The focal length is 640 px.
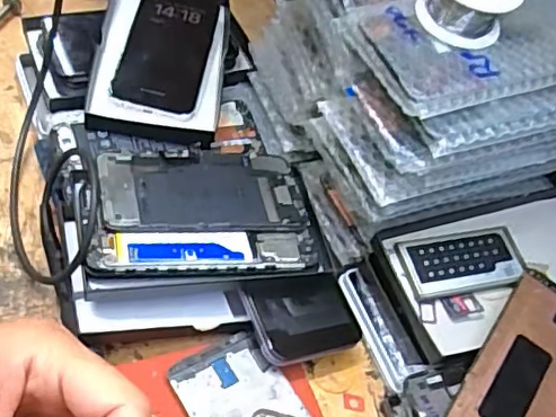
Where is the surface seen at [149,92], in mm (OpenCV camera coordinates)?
(-103, -91, 504)

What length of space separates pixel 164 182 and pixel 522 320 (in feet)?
0.84

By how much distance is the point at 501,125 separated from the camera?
409 millimetres

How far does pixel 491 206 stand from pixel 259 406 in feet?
0.74

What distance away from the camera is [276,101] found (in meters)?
0.54

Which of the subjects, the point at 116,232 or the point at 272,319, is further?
the point at 272,319

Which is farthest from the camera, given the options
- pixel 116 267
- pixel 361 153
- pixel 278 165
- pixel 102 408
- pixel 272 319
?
pixel 272 319

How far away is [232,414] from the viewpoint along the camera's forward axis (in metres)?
0.40

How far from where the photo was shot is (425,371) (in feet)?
1.38

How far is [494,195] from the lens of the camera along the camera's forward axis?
19.10 inches

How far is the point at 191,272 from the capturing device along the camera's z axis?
414mm

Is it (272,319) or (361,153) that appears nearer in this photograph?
(361,153)

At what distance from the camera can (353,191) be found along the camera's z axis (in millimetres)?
454

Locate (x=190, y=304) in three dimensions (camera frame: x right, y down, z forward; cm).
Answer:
(-6.1, 6.7, 43.1)

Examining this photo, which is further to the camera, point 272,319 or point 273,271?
point 272,319

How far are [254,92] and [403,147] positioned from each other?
186 mm

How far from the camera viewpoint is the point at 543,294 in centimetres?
45.1

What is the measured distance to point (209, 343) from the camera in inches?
16.86

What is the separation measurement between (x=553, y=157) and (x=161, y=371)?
0.999 feet

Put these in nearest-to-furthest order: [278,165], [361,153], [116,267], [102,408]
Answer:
1. [102,408]
2. [116,267]
3. [361,153]
4. [278,165]

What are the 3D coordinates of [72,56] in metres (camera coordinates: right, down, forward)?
(-0.170, -0.125, 0.520)

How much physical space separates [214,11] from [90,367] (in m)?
0.43

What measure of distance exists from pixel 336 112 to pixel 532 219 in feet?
0.57
